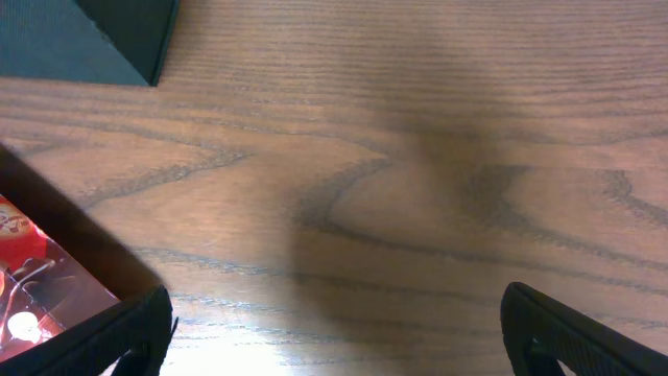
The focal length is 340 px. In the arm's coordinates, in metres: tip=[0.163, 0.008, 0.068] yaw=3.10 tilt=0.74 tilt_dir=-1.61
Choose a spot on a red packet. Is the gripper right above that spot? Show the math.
Red packet: at (52, 294)
Spot straight below the gripper: (330, 305)
Offset right in the picture ≈ -0.114 m
Offset up in the picture ≈ 0.003 m
Picture right, in the arm's axes = (cos(yaw), sin(yaw)) = (cos(3.10), sin(3.10)) = (-0.999, 0.042)
Picture up, in the arm's axes = (-sin(yaw), cos(yaw)) = (-0.042, -0.999)
Move = offset right * picture right + offset up * picture up = -0.114 * (-0.999, 0.042) + 0.003 * (-0.042, -0.999) = (0.114, -0.008) m
New position = tip + move = (0.163, 0.008) + (0.114, -0.008) = (0.277, 0.000) m
Length of the move = sqrt(0.114^2 + (-0.008)^2) = 0.114 m
Lined up (within 0.02 m)? 0.114 >= 0.02, so no
